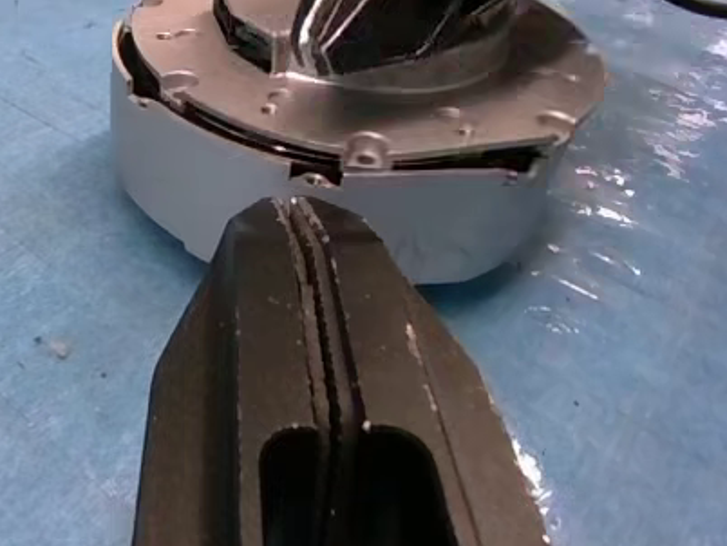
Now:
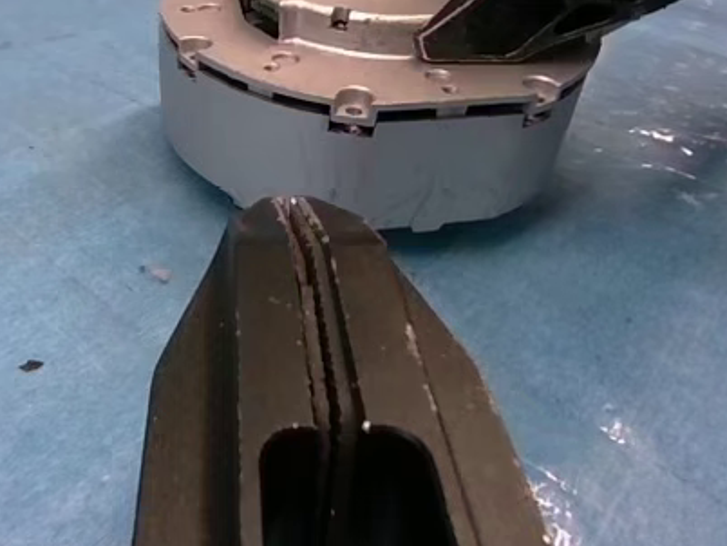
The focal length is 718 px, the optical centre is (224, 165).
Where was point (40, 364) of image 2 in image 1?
out of view
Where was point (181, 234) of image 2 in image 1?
[88, 293]
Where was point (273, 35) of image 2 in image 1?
moved
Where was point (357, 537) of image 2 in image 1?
on the gripper
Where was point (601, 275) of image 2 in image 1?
[546, 347]
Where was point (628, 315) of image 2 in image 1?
[574, 398]
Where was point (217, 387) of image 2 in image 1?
on the gripper
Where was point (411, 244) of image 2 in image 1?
hidden
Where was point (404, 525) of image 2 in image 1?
on the gripper
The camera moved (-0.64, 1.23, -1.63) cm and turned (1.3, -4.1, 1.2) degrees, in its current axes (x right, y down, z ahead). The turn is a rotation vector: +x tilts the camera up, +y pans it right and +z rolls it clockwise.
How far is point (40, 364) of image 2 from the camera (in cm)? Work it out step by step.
In image 1: out of view, so can't triangulate
Depth by eye ~ 11.3 cm
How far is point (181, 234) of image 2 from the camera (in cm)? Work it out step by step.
In image 1: (88, 293)
Lens distortion: small
With the camera's turn undone = (88, 293) rotated by (-1.3, 4.1, -1.2) degrees = (143, 311)
Parallax in y = 311 - 234 = 77 px
Pixels from centre = 311 - 165 = 146 px
Depth = (focal length * move down - pixels from centre * move ahead) / parallax = (718 * 1.23 - 146 * (-1.63)) / 77 = (883.14 - (-237.98)) / 77 = 1121.12 / 77 = 14.6 cm
